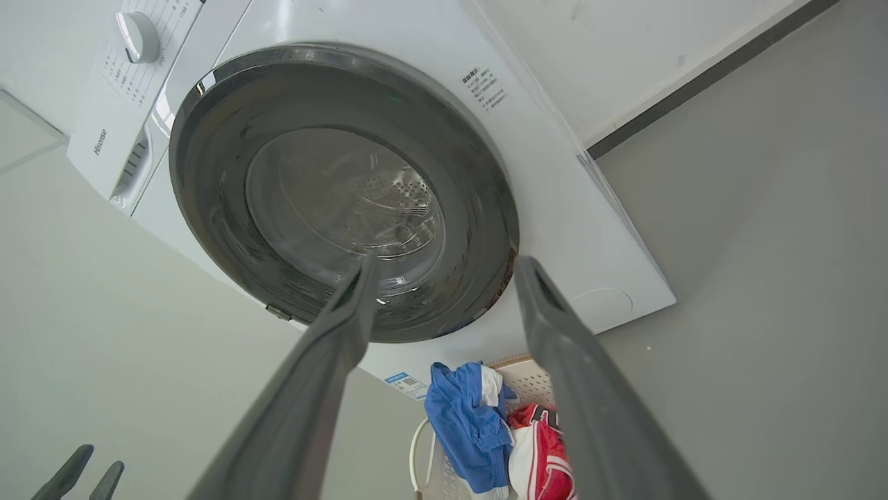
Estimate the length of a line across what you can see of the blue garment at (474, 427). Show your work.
Real size ≈ 13.2 cm
Edge pixels: (431, 424), (508, 431)
Size in the image = √((508 - 431)² + (431 - 424)²) = 77 px
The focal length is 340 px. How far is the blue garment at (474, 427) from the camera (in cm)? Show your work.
Distance from the camera = focal length × real size / size in the image = 340 × 13.2 / 77 = 58.3 cm
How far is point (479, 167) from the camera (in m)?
0.380
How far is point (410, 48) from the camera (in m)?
0.361
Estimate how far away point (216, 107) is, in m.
0.388
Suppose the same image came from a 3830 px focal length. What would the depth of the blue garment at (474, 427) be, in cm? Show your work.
Distance from the camera = focal length × real size / size in the image = 3830 × 13.2 / 77 = 656.6 cm
